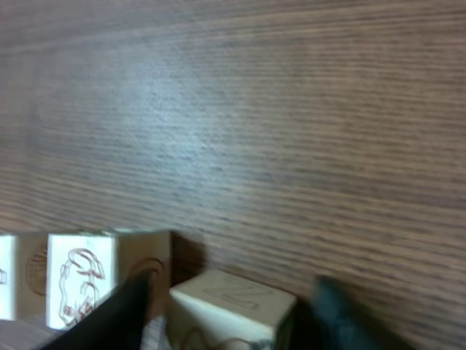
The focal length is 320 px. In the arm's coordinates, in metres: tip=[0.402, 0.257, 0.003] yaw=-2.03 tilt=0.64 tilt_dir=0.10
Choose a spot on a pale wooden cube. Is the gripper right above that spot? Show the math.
Pale wooden cube: pixel (229, 312)
Where the gripper would land: (231, 290)
Error right in the image: about 0.006 m
Error up in the image: about -0.001 m
Image right, in the arm's axes = (cos(yaw), sin(yaw)) = (cos(-2.03), sin(-2.03)) = (-0.443, -0.896)
Image up, in the arm's axes = (-sin(yaw), cos(yaw)) = (0.896, -0.443)
Move = error right * image right + error up * image up = 0.006 * (-0.443, -0.896) + (-0.001) * (0.896, -0.443) = (-0.004, -0.005) m
Target = tip + move = (0.402, 0.257) + (-0.004, -0.005) = (0.398, 0.252) m
Length of the move = sqrt((-0.004)^2 + (-0.005)^2) = 0.006 m
Lined up (within 0.02 m)? 0.006 < 0.02, so yes
